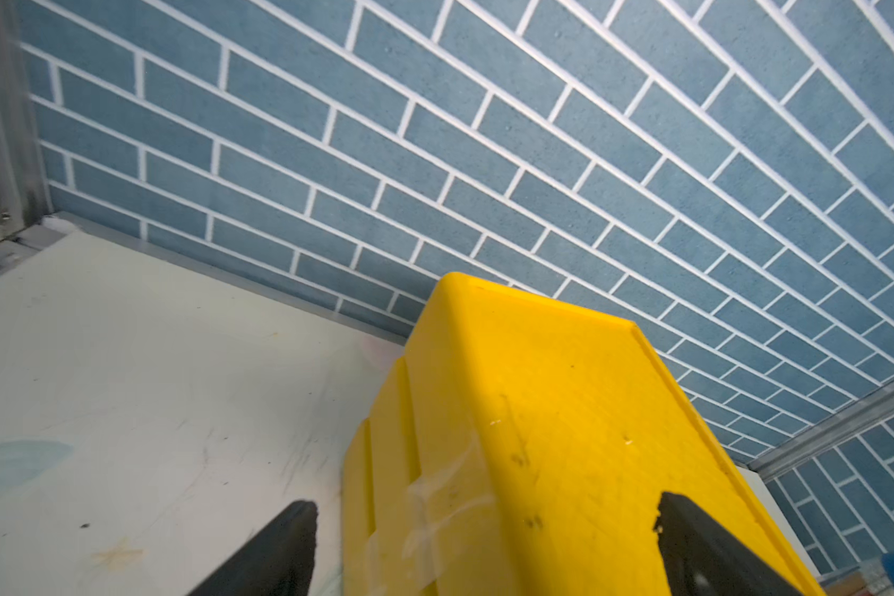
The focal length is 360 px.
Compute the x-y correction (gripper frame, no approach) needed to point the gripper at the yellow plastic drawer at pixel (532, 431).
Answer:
2.0 cm right; 3.5 cm down
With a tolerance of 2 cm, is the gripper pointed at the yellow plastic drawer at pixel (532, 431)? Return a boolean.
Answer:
false
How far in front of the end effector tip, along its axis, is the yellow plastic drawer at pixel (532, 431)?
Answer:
about 5.7 cm
